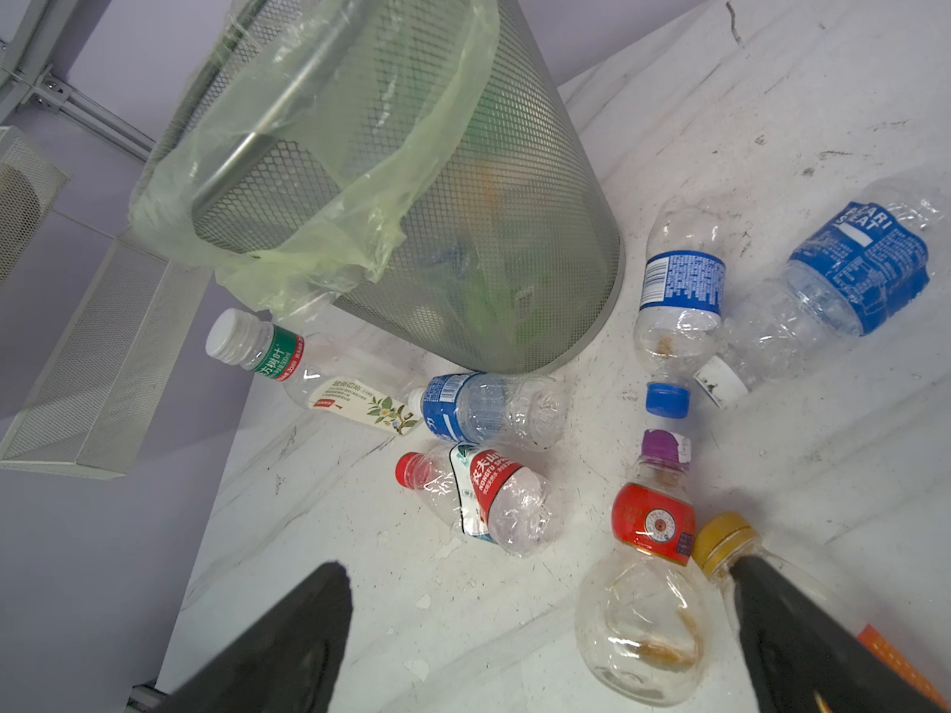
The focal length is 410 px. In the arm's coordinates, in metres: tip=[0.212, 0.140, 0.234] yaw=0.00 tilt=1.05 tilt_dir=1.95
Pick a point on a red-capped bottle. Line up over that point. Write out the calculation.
Red-capped bottle: pixel (491, 498)
Going straight down, the gripper lands at: (708, 571)
Gap right in the image ~ -0.140 m
Gap up in the image ~ 0.046 m
Image right, in the arm's axes = (cos(yaw), sin(yaw)) = (cos(0.00), sin(0.00)) = (1.000, 0.000)
Image up, in the arm's axes = (-sin(yaw), cos(yaw)) = (0.000, 1.000)
Move = gap right * image right + gap up * image up = -0.140 * (1.000, 0.000) + 0.046 * (0.000, 1.000) = (-0.140, 0.046) m
Goal = tip + move = (0.212, 0.140) + (-0.140, 0.046) = (0.072, 0.186) m
Distance to move = sqrt((-0.140)**2 + 0.046**2) = 0.147 m
Lined up to begin with (within 0.02 m)? 0.147 >= 0.02, so no
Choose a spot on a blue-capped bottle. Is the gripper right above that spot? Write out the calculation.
Blue-capped bottle: pixel (677, 298)
Going straight down, the gripper lands at: (708, 571)
Gap right in the image ~ 0.014 m (measured in the arm's xy plane; from this camera angle, the point appears left of the landing spot)
Gap up in the image ~ 0.163 m
Image right, in the arm's axes = (cos(yaw), sin(yaw)) = (cos(0.00), sin(0.00)) = (1.000, 0.000)
Image up, in the arm's axes = (-sin(yaw), cos(yaw)) = (0.000, 1.000)
Move = gap right * image right + gap up * image up = 0.014 * (1.000, 0.000) + 0.163 * (0.000, 1.000) = (0.014, 0.163) m
Goal = tip + move = (0.212, 0.140) + (0.014, 0.163) = (0.226, 0.303) m
Distance to move = sqrt(0.014**2 + 0.163**2) = 0.164 m
Lined up (within 0.02 m)? 0.164 >= 0.02, so no
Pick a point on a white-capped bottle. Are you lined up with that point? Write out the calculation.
White-capped bottle: pixel (315, 373)
Going straight down, the gripper lands at: (708, 571)
Gap right in the image ~ -0.281 m
Gap up in the image ~ 0.147 m
Image right, in the arm's axes = (cos(yaw), sin(yaw)) = (cos(0.00), sin(0.00)) = (1.000, 0.000)
Image up, in the arm's axes = (-sin(yaw), cos(yaw)) = (0.000, 1.000)
Move = gap right * image right + gap up * image up = -0.281 * (1.000, 0.000) + 0.147 * (0.000, 1.000) = (-0.281, 0.147) m
Goal = tip + move = (0.212, 0.140) + (-0.281, 0.147) = (-0.069, 0.287) m
Distance to move = sqrt((-0.281)**2 + 0.147**2) = 0.317 m
Lined up (within 0.02 m)? 0.317 >= 0.02, so no
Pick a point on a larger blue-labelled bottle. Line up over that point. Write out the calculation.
Larger blue-labelled bottle: pixel (840, 274)
Going straight down, the gripper lands at: (708, 571)
Gap right in the image ~ 0.106 m
Gap up in the image ~ 0.142 m
Image right, in the arm's axes = (cos(yaw), sin(yaw)) = (cos(0.00), sin(0.00)) = (1.000, 0.000)
Image up, in the arm's axes = (-sin(yaw), cos(yaw)) = (0.000, 1.000)
Move = gap right * image right + gap up * image up = 0.106 * (1.000, 0.000) + 0.142 * (0.000, 1.000) = (0.106, 0.142) m
Goal = tip + move = (0.212, 0.140) + (0.106, 0.142) = (0.318, 0.282) m
Distance to move = sqrt(0.106**2 + 0.142**2) = 0.177 m
Lined up to begin with (within 0.02 m)? 0.177 >= 0.02, so no
